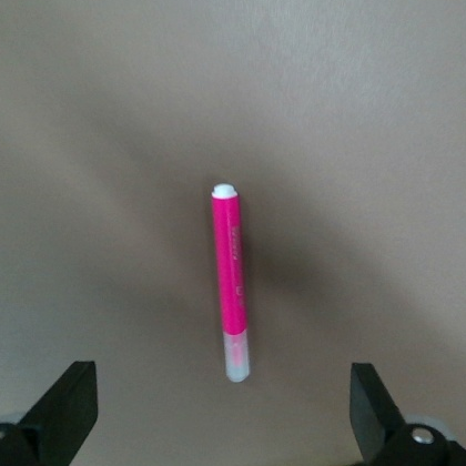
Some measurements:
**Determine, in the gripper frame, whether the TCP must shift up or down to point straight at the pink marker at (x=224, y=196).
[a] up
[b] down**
a

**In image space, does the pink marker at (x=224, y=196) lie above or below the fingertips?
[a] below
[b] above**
b

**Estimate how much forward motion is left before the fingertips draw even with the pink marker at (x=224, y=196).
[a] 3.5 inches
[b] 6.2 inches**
a

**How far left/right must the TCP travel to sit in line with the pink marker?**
left 0.2 inches

